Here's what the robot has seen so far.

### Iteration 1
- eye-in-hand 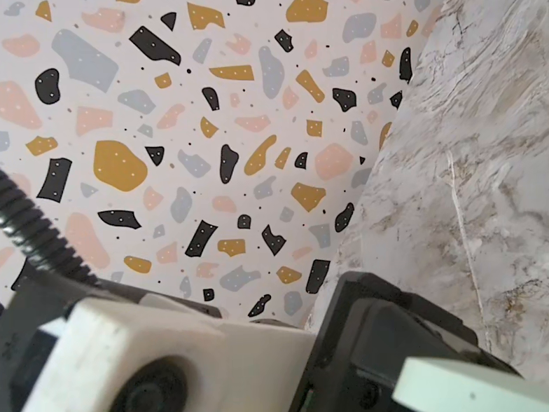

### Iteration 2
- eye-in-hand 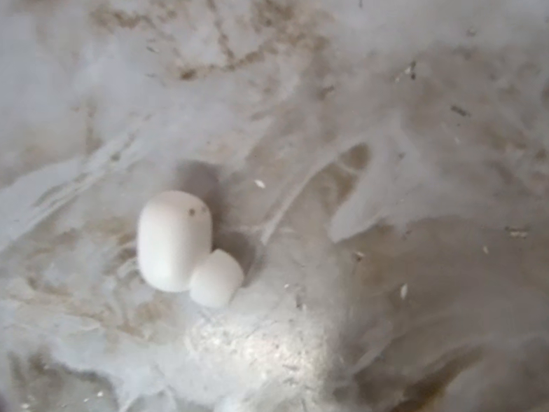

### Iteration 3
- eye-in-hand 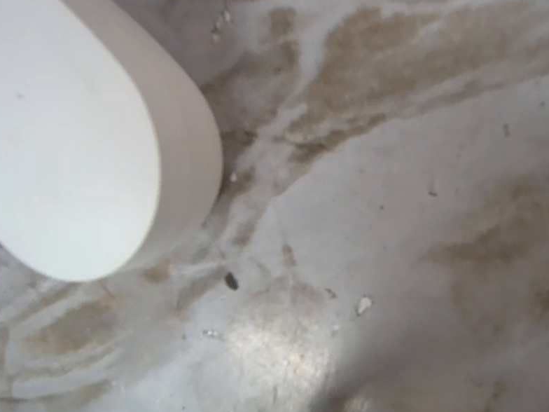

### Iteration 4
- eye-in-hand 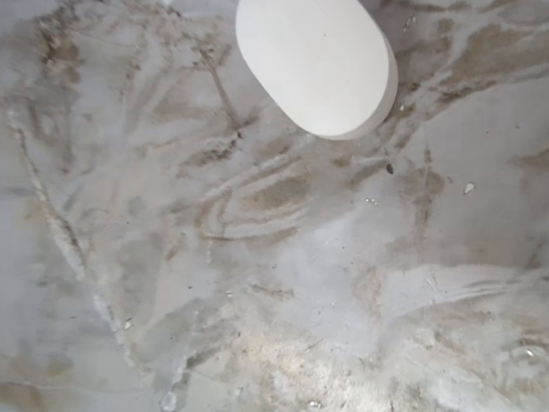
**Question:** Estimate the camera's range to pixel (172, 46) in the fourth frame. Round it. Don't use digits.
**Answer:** Twenty-one centimetres.

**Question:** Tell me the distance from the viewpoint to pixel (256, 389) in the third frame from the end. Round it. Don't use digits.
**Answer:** Twelve centimetres.

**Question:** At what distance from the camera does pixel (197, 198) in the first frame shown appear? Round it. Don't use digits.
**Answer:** Seventy-one centimetres.

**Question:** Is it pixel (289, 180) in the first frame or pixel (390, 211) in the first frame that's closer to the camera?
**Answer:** Pixel (390, 211) in the first frame.

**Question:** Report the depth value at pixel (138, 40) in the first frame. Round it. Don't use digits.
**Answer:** Sixty-five centimetres.

